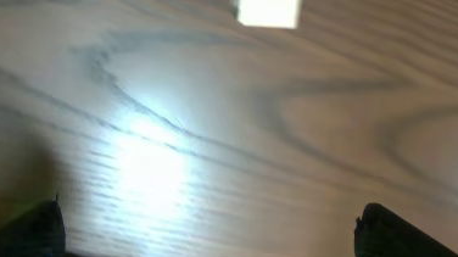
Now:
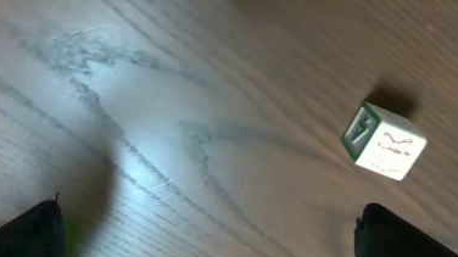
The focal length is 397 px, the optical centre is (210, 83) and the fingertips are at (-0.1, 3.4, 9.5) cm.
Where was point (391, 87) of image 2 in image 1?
out of view
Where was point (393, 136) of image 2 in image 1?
out of view
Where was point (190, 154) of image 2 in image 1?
[95, 79]
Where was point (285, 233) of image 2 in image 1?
[223, 130]
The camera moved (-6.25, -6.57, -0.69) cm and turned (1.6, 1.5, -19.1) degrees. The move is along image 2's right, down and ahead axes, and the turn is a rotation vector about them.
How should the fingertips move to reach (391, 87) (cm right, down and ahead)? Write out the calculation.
Same point in image 1: out of view, so can't triangulate
Estimated depth ≈ 23.9 cm
Right of the camera = (x - centre x) * depth / focal length = (391 - 210) * 23.9 / 397 = 10.9 cm
Down from the camera = (y - centre y) * depth / focal length = (87 - 83) * 23.9 / 397 = 0.2 cm
Offset = (right, down, depth) - fingertips = (10.9, 0.2, 23.9) - (-0.1, 3.4, 9.5) = (11.0, -3.2, 14.4) cm
Would the fingertips close on that exact spot? no
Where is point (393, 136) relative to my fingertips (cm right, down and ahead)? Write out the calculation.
Same point in image 1: out of view, so can't triangulate
Estimated depth ≈ 21.5 cm
Right of the camera = (x - centre x) * depth / focal length = (393 - 210) * 21.5 / 397 = 9.9 cm
Down from the camera = (y - centre y) * depth / focal length = (136 - 83) * 21.5 / 397 = 2.9 cm
Offset = (right, down, depth) - fingertips = (9.9, 2.9, 21.5) - (-0.1, 3.4, 9.5) = (10.0, -0.5, 12.0) cm
Would the fingertips close on that exact spot? no
